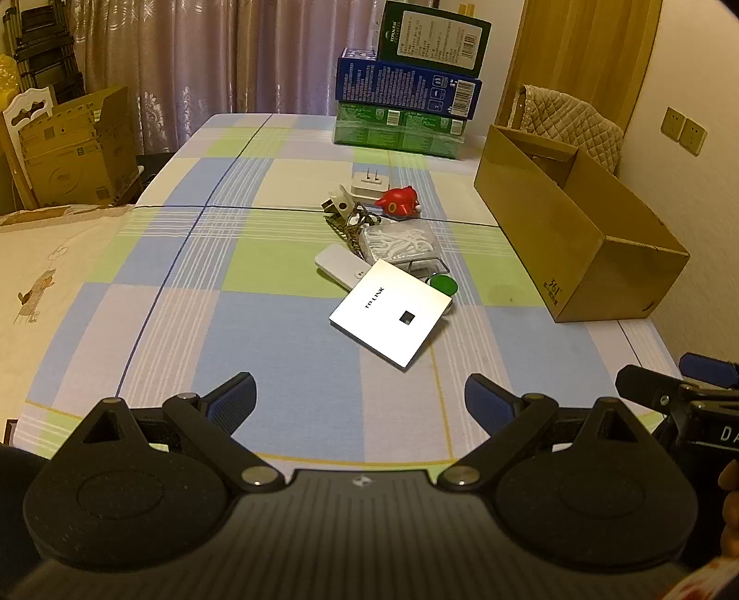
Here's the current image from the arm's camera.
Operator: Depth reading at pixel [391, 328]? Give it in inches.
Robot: Around 12.7 inches.
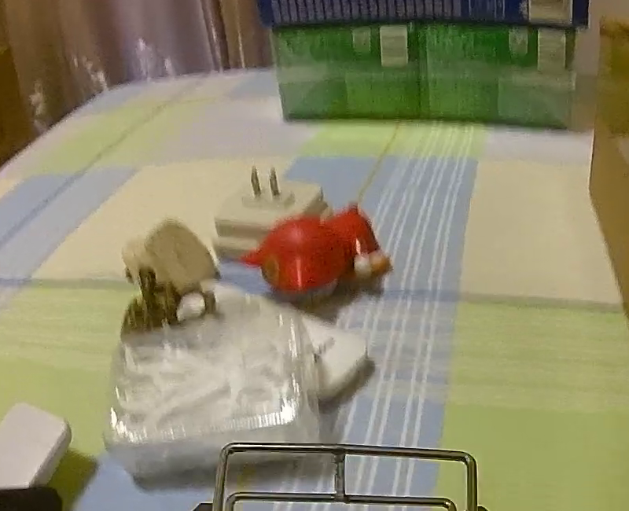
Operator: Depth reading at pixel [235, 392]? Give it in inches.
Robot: Around 8.8 inches.
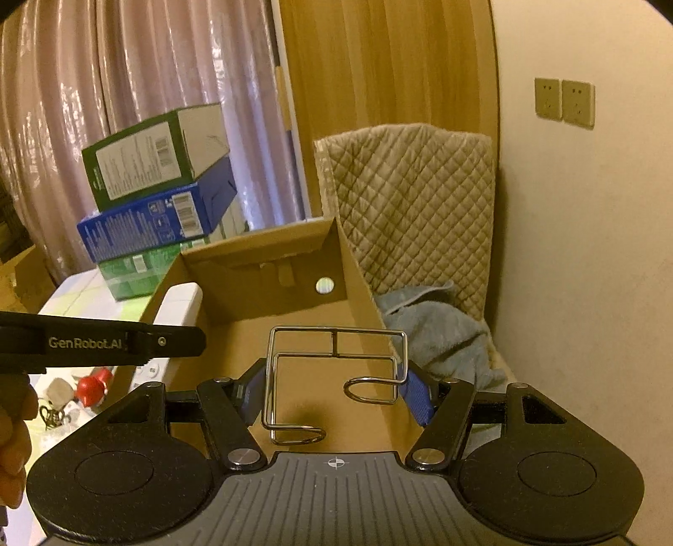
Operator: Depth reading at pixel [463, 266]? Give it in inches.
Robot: Around 29.1 inches.
